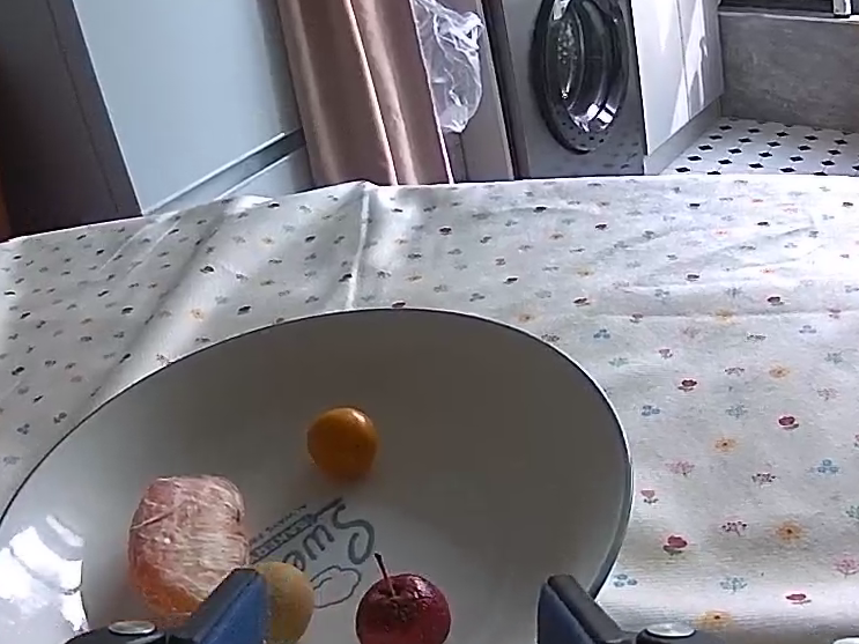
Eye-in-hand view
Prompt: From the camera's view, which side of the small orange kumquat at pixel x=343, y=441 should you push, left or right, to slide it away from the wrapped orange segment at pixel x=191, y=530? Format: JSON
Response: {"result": "left"}

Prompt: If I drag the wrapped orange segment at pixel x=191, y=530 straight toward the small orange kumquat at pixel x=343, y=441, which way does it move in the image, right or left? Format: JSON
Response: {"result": "right"}

